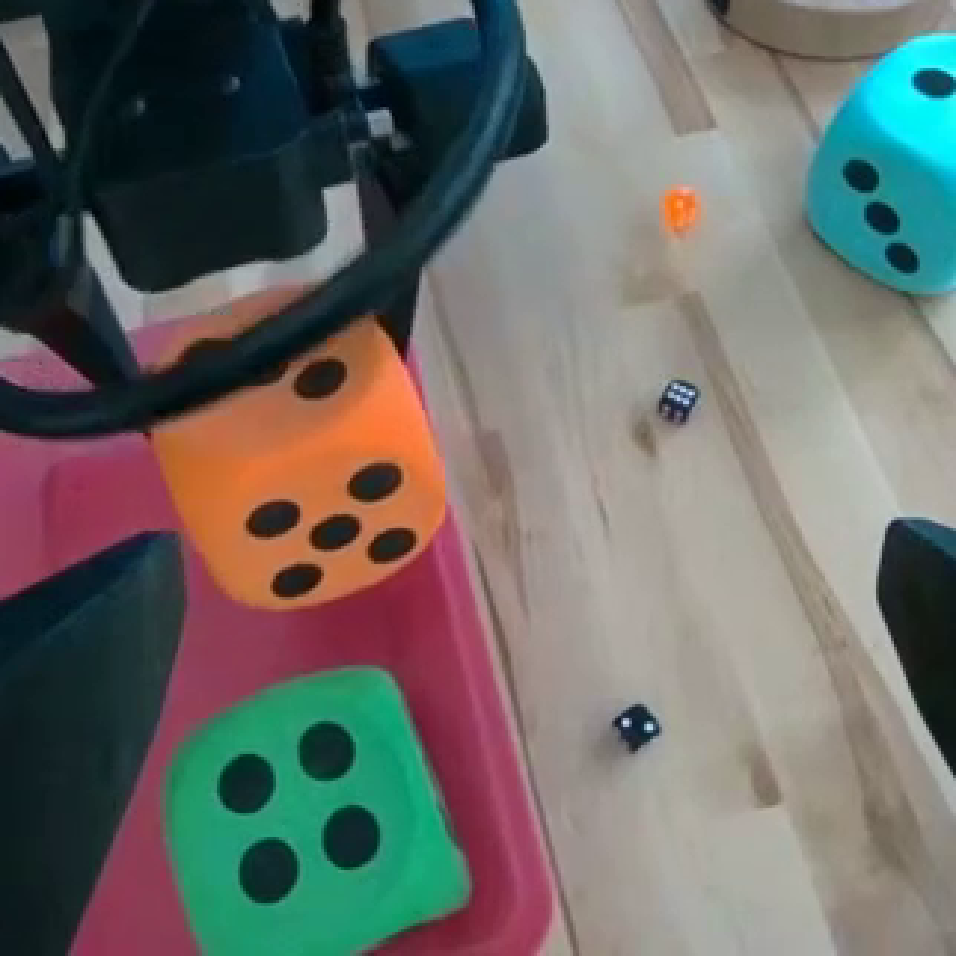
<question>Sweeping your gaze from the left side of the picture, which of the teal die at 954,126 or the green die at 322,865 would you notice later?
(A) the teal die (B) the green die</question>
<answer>(A)</answer>
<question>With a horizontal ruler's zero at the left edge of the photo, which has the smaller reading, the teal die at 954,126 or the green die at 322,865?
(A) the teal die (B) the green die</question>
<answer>(B)</answer>
